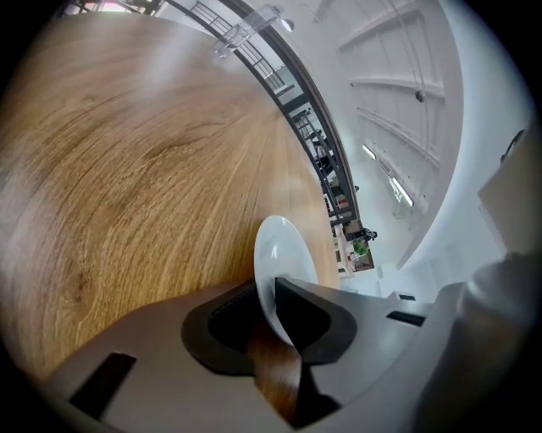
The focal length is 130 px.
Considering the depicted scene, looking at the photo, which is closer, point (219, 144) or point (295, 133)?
point (219, 144)

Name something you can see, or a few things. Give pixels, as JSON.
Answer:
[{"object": "railing", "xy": [265, 67]}]

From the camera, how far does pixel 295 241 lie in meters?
0.158

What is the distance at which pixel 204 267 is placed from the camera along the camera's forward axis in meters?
0.075

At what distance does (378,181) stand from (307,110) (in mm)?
4100

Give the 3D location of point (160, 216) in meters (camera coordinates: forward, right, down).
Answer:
(0.061, -0.063, 0.000)

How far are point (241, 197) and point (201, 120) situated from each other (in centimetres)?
9.4

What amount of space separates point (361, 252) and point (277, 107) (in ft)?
5.299

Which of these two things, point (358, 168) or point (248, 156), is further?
point (358, 168)

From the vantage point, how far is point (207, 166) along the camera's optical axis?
0.329 feet

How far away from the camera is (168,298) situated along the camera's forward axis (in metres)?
0.051

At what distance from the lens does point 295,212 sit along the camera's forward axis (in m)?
0.240

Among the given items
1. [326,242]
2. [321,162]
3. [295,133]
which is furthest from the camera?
[321,162]

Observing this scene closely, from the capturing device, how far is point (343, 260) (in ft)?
4.091

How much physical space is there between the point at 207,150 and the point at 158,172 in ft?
0.178

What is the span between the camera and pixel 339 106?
12.237ft

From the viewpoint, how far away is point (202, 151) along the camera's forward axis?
0.324ft

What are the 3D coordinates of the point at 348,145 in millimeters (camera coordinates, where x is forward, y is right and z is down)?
(4707, 3513, -3128)
